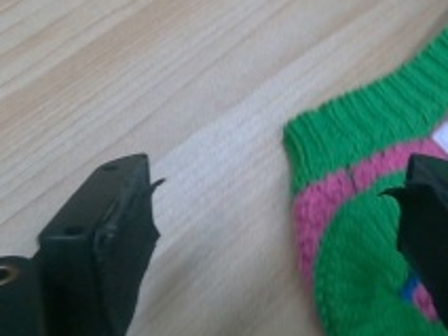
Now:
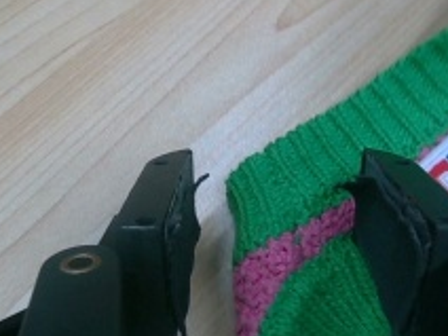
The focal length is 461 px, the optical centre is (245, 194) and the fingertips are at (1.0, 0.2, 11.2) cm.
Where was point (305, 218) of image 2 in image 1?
[356, 160]
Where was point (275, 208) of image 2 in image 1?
[331, 151]
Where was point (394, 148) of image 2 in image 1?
[425, 113]
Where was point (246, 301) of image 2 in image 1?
[308, 219]
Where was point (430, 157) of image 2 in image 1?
out of view
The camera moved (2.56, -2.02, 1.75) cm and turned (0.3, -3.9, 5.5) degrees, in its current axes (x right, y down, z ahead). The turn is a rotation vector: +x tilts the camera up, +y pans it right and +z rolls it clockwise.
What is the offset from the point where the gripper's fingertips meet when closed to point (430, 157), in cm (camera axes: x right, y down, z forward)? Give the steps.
Match in image 1: out of view, so can't triangulate
Estimated depth: about 10.5 cm
Right of the camera = (x - centre x) * depth / focal length = (430 - 245) * 10.5 / 461 = 4.2 cm
Down from the camera = (y - centre y) * depth / focal length = (157 - 194) * 10.5 / 461 = -0.8 cm
Offset = (right, down, depth) - fingertips = (4.2, -0.8, 10.5) - (1.0, 0.2, 11.2) = (3.2, -1.0, -0.7) cm
Would the fingertips close on that exact spot? maybe
